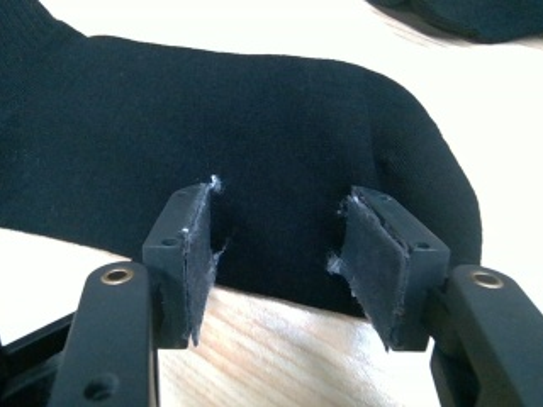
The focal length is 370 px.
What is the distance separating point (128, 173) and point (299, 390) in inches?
2.95

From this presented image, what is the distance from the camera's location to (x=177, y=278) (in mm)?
67

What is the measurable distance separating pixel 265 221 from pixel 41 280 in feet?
0.22

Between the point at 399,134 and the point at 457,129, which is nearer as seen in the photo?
the point at 399,134

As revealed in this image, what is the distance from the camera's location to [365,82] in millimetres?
123

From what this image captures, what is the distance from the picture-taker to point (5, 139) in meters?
0.11

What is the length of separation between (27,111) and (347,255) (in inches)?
4.24

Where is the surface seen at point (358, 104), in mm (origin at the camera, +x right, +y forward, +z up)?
(27, 117, 31)

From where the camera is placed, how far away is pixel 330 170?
10.4cm

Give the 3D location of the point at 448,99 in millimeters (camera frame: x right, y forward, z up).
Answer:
(66, 142, 39)

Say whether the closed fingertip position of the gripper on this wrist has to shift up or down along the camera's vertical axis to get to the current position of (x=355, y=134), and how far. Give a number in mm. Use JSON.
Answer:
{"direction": "up", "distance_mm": 27}

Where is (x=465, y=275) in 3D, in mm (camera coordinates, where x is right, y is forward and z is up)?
(35, 69, -13)

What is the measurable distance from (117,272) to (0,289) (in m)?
0.06

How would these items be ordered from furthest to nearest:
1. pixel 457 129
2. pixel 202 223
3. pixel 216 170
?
1. pixel 457 129
2. pixel 216 170
3. pixel 202 223

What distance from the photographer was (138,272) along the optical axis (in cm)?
6.4

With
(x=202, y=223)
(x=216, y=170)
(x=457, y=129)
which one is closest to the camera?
(x=202, y=223)

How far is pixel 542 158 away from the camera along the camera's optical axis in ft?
0.44

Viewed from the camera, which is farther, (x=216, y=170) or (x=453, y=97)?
(x=453, y=97)

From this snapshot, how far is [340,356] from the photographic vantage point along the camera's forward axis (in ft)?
0.33

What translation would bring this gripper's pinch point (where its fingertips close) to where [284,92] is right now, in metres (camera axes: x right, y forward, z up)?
(0.002, 0.005, 0.042)

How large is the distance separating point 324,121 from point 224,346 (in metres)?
0.07

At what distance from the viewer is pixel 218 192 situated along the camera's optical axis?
101 millimetres

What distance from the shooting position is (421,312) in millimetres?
73

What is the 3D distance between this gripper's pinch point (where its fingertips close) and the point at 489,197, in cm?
7.1

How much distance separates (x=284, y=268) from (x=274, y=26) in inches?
4.25

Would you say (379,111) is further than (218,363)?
Yes

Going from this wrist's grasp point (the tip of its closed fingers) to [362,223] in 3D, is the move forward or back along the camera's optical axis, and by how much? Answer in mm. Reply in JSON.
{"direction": "back", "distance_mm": 25}
